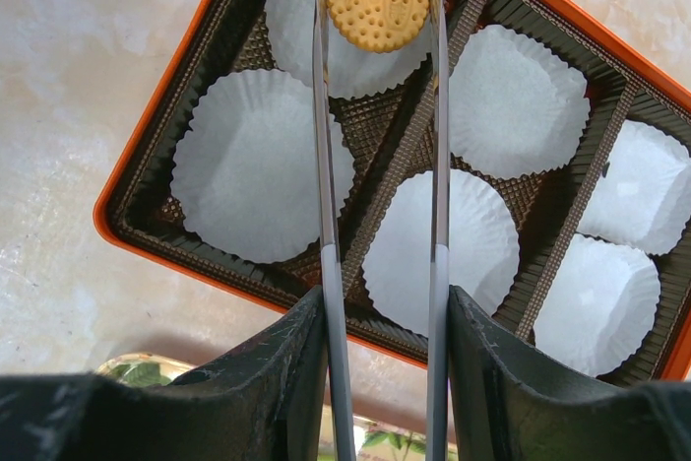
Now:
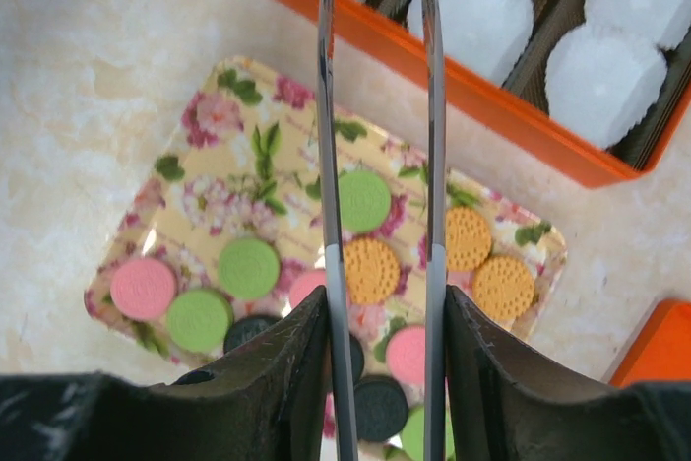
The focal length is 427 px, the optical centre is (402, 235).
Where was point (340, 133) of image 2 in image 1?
hidden
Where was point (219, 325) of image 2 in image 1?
out of view
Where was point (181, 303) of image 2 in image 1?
out of view
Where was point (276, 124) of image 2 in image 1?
hidden
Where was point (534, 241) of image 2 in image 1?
out of view
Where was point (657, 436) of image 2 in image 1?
on the gripper
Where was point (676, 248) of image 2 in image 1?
hidden
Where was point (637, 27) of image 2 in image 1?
[626, 222]
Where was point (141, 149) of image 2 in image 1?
out of view
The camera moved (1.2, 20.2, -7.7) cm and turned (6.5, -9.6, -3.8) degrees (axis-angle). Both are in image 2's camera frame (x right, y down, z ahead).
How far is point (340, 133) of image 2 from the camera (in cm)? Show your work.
Match in image 1: hidden, so can't triangulate
Estimated depth ≈ 32.1 cm
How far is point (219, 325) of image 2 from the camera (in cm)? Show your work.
Match in image 1: out of view, so can't triangulate
Estimated depth ≈ 30.0 cm
